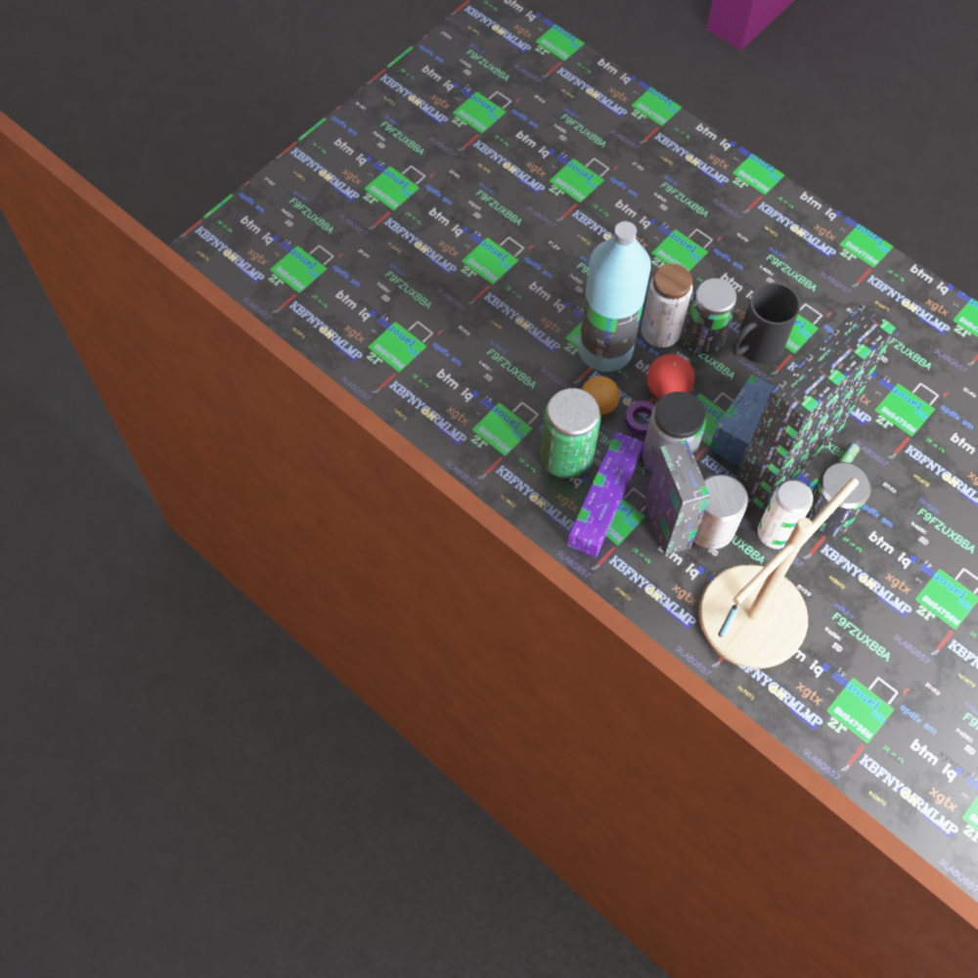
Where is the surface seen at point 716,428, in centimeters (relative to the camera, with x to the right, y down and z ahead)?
(34.2, -9.0, 195.0)

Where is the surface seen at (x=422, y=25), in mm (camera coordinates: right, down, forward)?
(-176, -1235, 3460)

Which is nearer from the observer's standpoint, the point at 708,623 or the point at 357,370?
the point at 708,623

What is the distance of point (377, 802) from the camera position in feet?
8.446

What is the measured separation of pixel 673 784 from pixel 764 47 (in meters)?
2.499

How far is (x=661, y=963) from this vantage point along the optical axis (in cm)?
240.5

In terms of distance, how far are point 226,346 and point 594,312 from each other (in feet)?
2.066

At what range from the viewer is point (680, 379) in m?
1.993

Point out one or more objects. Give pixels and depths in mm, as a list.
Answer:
- can (721, 511): 1844 mm

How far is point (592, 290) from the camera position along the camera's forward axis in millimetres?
1904

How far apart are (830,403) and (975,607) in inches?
15.84

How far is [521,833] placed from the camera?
2466 millimetres

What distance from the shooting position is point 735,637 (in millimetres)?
1865

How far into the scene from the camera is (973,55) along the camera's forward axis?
343.2 cm

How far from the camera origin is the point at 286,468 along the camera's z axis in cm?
174.3

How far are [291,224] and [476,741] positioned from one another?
3.018 feet

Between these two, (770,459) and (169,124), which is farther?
(169,124)

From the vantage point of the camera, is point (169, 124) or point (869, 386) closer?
point (869, 386)
